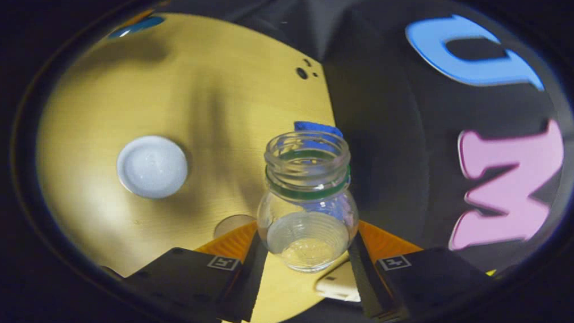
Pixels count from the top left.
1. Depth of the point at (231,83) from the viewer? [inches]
12.0 inches.
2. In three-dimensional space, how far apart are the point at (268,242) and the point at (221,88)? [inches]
11.7 inches.
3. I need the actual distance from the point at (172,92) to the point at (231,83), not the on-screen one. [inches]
4.6 inches.
